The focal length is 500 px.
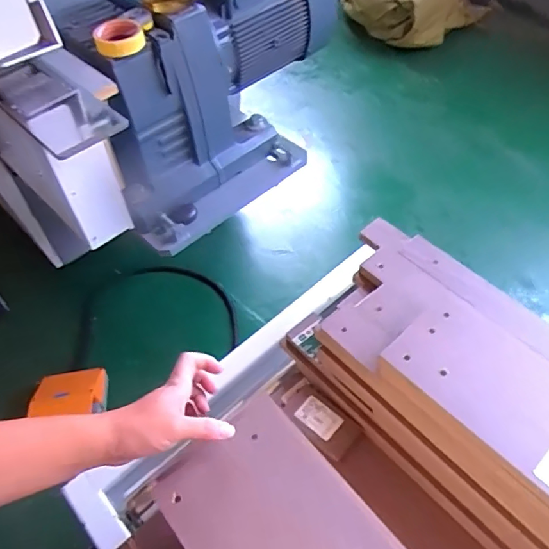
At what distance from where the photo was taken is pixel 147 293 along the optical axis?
1.794 metres

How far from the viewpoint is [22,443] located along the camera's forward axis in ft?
1.438

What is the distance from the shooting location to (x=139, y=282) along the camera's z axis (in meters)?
1.800

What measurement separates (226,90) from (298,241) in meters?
0.701

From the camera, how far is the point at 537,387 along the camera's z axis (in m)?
0.562

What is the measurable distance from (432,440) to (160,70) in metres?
0.838

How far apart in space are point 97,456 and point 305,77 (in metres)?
2.314

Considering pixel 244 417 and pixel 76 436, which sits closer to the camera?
pixel 76 436

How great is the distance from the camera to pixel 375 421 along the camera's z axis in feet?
2.201

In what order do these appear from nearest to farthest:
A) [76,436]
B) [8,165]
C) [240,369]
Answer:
1. [76,436]
2. [240,369]
3. [8,165]

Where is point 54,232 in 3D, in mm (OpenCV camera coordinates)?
(-653, -125, 1468)

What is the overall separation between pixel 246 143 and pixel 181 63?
0.866 ft

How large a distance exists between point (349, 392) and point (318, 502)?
0.233 meters

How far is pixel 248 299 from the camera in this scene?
65.76 inches

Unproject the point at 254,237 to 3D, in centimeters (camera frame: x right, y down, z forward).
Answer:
(-7.4, -13.3, 177.9)

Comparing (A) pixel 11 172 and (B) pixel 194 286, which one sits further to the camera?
(B) pixel 194 286

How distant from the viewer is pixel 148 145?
1.082m

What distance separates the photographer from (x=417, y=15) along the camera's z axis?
98.52 inches

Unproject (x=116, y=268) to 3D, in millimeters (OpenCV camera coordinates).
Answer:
(-578, -24, 1811)

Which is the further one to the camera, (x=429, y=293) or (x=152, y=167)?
(x=152, y=167)

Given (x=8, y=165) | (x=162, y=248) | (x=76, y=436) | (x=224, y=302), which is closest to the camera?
(x=76, y=436)

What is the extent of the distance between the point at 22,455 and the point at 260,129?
1.001 metres

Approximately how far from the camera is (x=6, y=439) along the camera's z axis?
43.6cm
